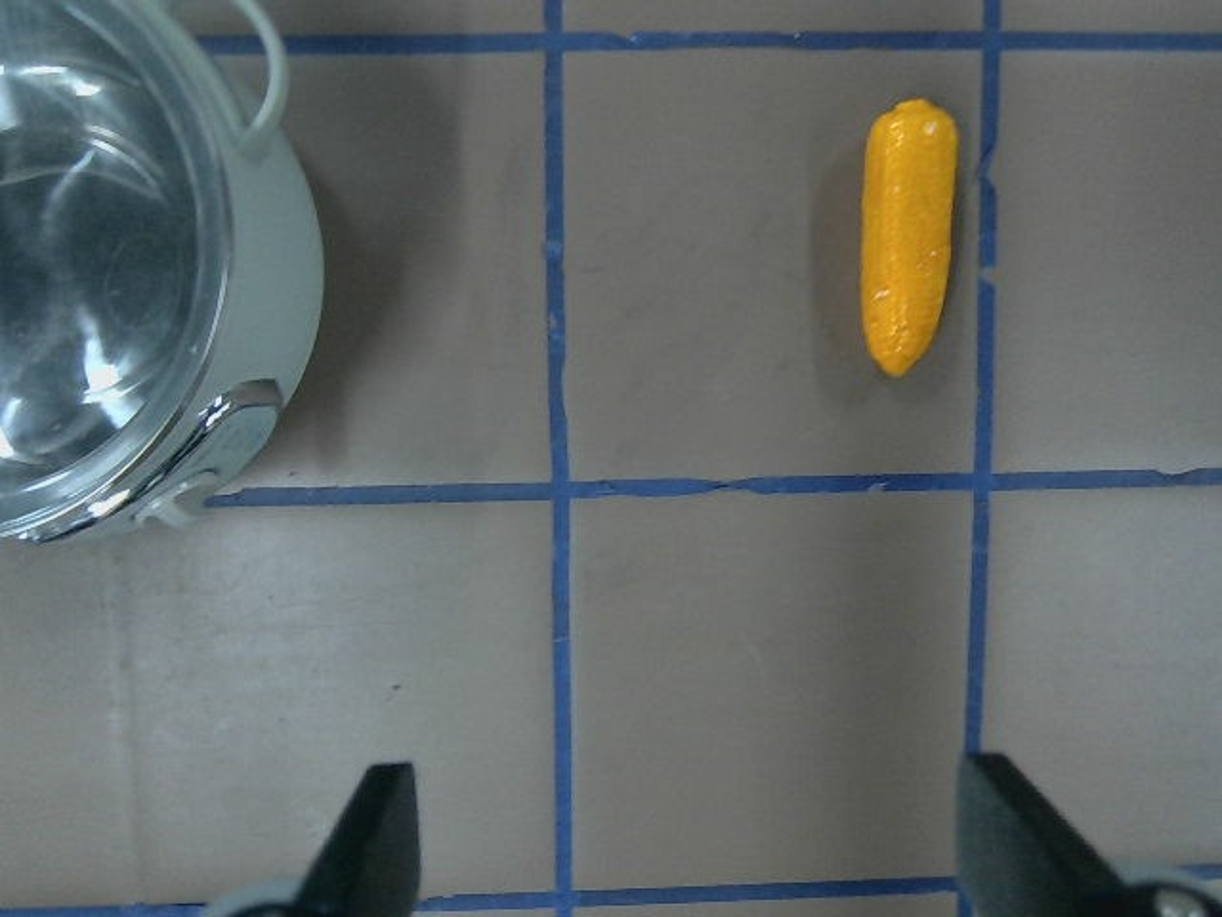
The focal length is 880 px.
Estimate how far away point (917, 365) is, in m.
0.49
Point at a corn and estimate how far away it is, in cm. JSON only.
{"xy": [913, 138], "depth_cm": 44.1}
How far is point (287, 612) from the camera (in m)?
0.49
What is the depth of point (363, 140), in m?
0.47
